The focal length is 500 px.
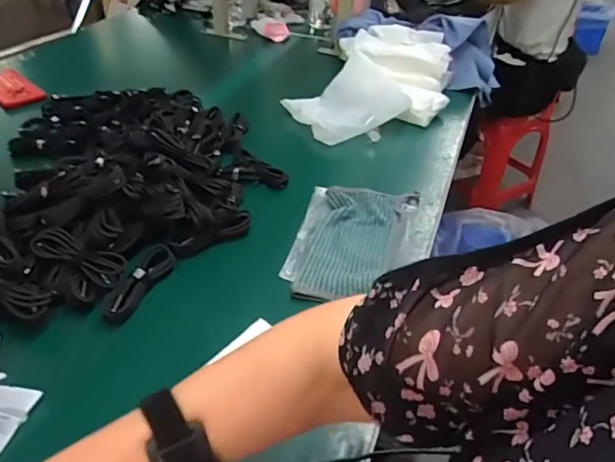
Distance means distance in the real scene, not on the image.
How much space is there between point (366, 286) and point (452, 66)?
2.029 ft

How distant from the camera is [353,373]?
0.982 feet

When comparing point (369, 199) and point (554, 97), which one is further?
point (554, 97)

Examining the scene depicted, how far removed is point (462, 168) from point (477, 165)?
2.21 inches

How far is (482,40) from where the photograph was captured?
1.113m

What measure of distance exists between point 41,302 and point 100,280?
0.208 feet

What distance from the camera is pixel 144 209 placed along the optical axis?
0.608 m

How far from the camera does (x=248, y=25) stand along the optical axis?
137.7 centimetres

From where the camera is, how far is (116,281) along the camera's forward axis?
56.2 centimetres

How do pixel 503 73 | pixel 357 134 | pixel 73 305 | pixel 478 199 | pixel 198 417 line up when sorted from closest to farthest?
pixel 198 417
pixel 73 305
pixel 357 134
pixel 503 73
pixel 478 199

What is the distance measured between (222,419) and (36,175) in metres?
0.544

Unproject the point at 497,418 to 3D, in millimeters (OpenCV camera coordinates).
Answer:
(104, 103, 275)

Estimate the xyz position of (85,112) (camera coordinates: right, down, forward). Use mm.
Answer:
(-387, -207, 873)

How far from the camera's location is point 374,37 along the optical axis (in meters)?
1.025

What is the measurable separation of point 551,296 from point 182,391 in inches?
8.56

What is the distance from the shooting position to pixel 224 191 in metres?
0.673

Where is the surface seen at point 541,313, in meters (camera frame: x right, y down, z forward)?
(0.113, 0.039, 0.241)

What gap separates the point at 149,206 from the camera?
608 mm

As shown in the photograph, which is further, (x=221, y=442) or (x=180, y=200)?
(x=180, y=200)

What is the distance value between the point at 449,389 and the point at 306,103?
745mm

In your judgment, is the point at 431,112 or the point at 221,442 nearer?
the point at 221,442

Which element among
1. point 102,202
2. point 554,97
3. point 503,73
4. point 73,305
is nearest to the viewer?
point 73,305

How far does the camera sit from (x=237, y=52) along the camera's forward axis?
1275 millimetres
